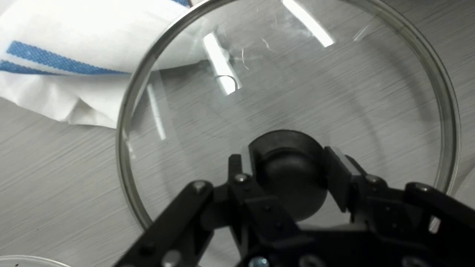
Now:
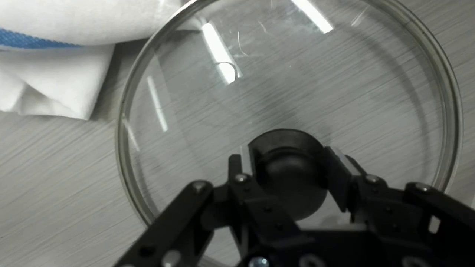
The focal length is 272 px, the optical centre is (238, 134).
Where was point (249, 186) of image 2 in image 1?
on the gripper
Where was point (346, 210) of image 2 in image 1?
on the gripper
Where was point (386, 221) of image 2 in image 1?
on the gripper
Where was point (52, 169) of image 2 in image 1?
[90, 170]
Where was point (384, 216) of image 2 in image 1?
on the gripper
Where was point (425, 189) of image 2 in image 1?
on the gripper
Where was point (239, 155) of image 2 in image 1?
on the gripper
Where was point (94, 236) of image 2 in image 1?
[120, 231]
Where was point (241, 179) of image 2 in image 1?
on the gripper
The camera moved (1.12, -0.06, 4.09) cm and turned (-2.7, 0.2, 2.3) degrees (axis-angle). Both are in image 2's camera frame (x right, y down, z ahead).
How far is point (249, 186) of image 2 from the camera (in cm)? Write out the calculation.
In image 1: it moves with the camera, so can't triangulate
Estimated depth ≈ 12.0 cm
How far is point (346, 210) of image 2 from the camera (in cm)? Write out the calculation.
In image 1: it moves with the camera, so can't triangulate
Estimated depth ≈ 14.0 cm
